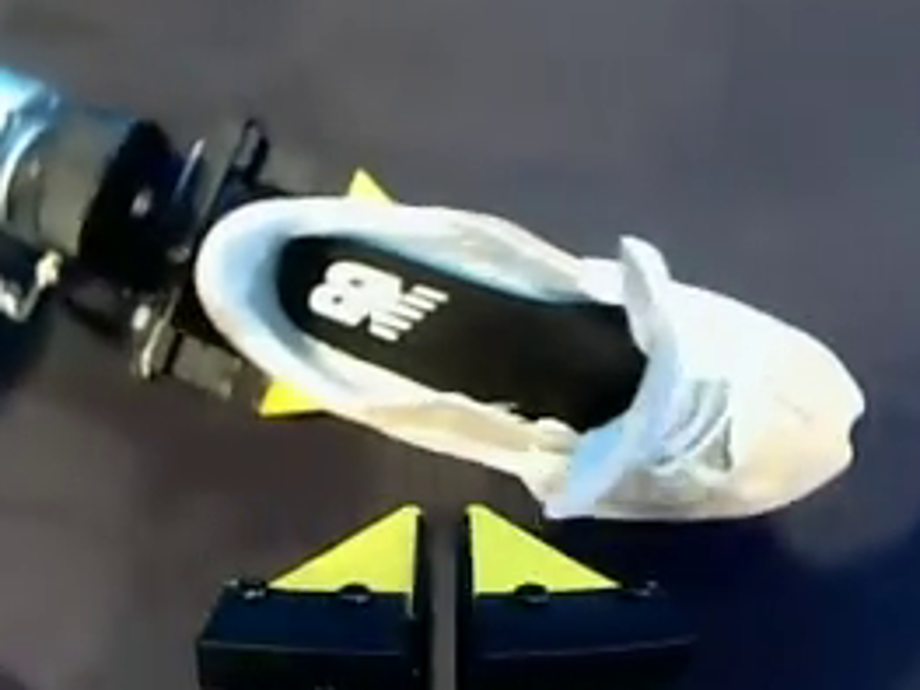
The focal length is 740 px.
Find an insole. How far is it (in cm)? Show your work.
Pixel: (564, 362)
Edge pixels: (441, 389), (469, 280)
Size in the image = √((469 - 441)² + (389 - 280)²) = 113 px
Physical size ≈ 5.0 cm
Distance = focal length · physical size / size in the image = 740 · 5.0 / 113 = 32.7 cm
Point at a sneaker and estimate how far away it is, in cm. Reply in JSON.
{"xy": [473, 327], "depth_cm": 32.1}
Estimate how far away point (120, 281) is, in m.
0.309
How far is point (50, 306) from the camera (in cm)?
40.5
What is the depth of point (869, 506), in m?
0.309
